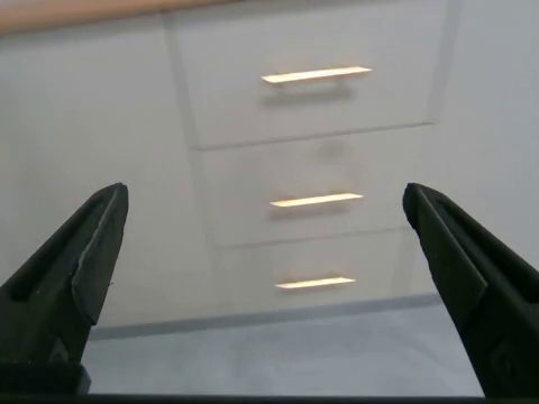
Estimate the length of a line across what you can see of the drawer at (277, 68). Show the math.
Real size ~ 38.1 cm
Edges: (187, 79), (440, 50)
Size in the image = sqrt((440 - 187)**2 + (79 - 50)**2) = 255 px
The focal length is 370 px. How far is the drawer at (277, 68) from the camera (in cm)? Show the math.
Depth = focal length * real size / size in the image = 370 * 38.1 / 255 = 55.3 cm
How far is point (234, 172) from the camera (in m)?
0.635
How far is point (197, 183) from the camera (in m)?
0.641
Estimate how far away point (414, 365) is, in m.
0.797
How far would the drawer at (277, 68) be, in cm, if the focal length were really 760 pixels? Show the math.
Depth = focal length * real size / size in the image = 760 * 38.1 / 255 = 113.6 cm
